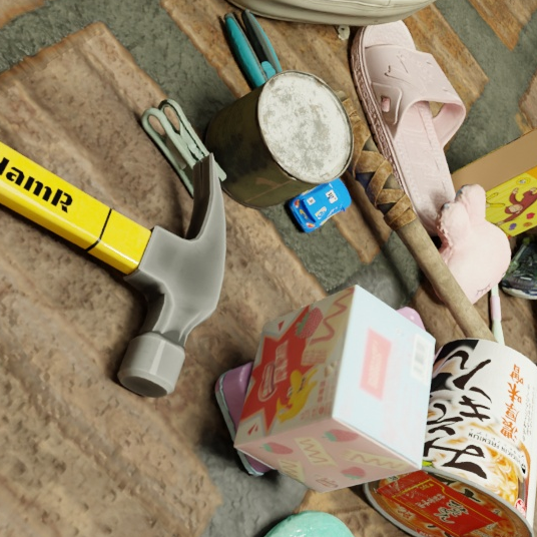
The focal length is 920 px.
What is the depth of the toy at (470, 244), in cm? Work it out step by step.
Edge pixels: (452, 200), (494, 286)
Real size ~ 8.8 cm
Apparent size = sqrt((494 - 452)**2 + (286 - 200)**2) = 96 px
Distance = focal length * real size / apparent size = 920 * 8.8 / 96 = 84.3 cm
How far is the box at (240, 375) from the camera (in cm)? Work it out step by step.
Edge pixels: (240, 465), (410, 307)
Real size ~ 17.4 cm
Apparent size = sqrt((410 - 240)**2 + (465 - 307)**2) = 232 px
Distance = focal length * real size / apparent size = 920 * 17.4 / 232 = 69.0 cm
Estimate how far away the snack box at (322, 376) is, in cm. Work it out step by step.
Edge pixels: (339, 290), (339, 488)
Real size ~ 12.6 cm
Apparent size = 488 - 290 = 198 px
Distance = focal length * real size / apparent size = 920 * 12.6 / 198 = 58.5 cm
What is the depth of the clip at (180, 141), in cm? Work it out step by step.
Edge pixels: (141, 116), (194, 190)
Real size ~ 6.8 cm
Apparent size = sqrt((194 - 141)**2 + (190 - 116)**2) = 91 px
Distance = focal length * real size / apparent size = 920 * 6.8 / 91 = 68.7 cm
